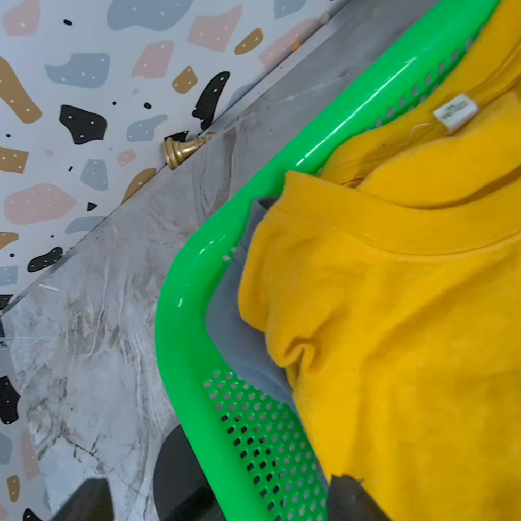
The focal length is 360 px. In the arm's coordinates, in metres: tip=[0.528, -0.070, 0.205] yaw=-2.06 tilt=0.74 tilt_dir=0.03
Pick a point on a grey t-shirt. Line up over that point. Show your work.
Grey t-shirt: pixel (232, 335)
Going straight down, the gripper lands at: (297, 429)
Error right in the image: about -0.037 m
Error up in the image: about 0.042 m
Image right, in the arm's axes = (cos(yaw), sin(yaw)) = (cos(-2.06), sin(-2.06)) = (-0.470, -0.883)
Image up, in the arm's axes = (-sin(yaw), cos(yaw)) = (0.883, -0.470)
Move = error right * image right + error up * image up = -0.037 * (-0.470, -0.883) + 0.042 * (0.883, -0.470) = (0.054, 0.013) m
Goal = tip + move = (0.528, -0.070) + (0.054, 0.013) = (0.582, -0.057) m
Length of the move = sqrt(0.054^2 + 0.013^2) = 0.056 m
Lined up already (within 0.02 m)? 0.056 >= 0.02, so no
